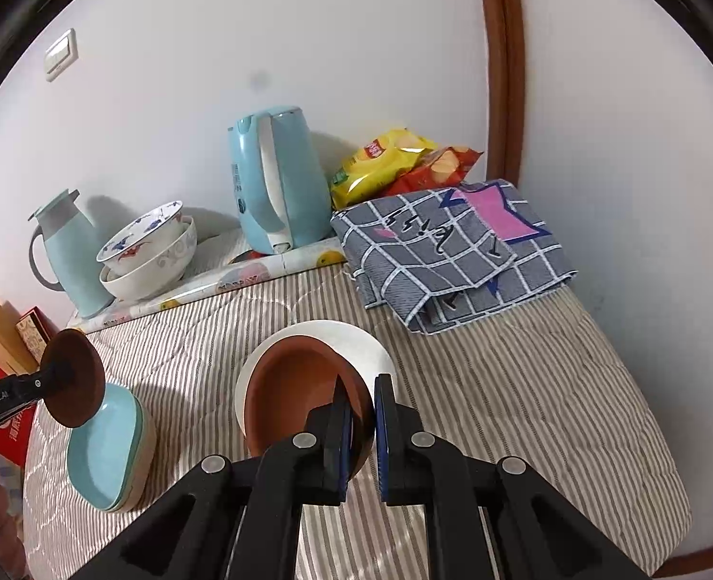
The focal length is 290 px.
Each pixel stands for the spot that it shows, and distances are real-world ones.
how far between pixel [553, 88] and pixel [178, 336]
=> 687 millimeters
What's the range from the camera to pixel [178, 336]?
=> 337 millimeters
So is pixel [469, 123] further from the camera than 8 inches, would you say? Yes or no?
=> yes
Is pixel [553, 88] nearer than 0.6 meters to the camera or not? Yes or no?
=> yes
